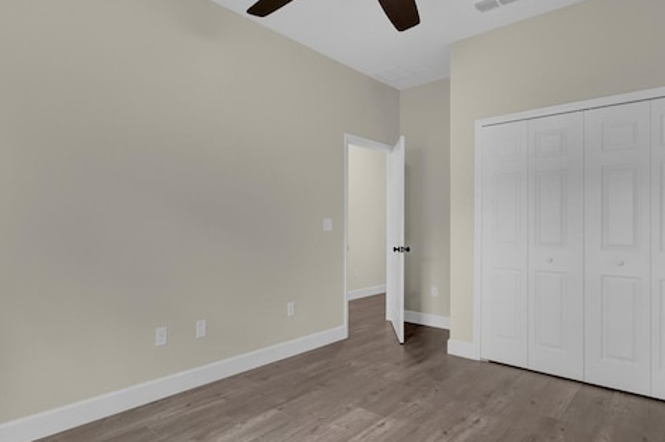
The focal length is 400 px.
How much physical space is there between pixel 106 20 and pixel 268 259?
81.6 inches

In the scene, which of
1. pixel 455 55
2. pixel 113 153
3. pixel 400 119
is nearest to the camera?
pixel 113 153

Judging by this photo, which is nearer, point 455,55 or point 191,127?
point 191,127

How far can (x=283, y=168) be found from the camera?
11.9ft

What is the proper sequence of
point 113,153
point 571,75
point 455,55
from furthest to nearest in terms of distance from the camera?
point 455,55, point 571,75, point 113,153

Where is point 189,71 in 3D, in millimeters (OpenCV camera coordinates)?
(-1053, -1097, 2925)

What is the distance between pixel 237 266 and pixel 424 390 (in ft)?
5.53

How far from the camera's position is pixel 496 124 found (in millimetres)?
3591

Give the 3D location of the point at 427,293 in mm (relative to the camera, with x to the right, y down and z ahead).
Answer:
(1117, 864, 4885)

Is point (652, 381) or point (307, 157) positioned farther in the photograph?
point (307, 157)

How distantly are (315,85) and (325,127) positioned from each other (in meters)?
0.41

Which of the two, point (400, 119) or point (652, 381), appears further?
point (400, 119)

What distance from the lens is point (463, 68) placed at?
12.4ft

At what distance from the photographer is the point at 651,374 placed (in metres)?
2.88

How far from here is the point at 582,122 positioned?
319 cm

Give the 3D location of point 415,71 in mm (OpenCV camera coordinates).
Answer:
(900, -1639, 4522)

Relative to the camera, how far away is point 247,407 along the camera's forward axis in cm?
260

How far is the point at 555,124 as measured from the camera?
330cm

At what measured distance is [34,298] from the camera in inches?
84.1

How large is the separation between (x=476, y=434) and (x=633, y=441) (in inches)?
33.2

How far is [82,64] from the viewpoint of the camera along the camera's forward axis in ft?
7.76

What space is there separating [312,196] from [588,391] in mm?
2670

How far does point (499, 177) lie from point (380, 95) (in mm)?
1883
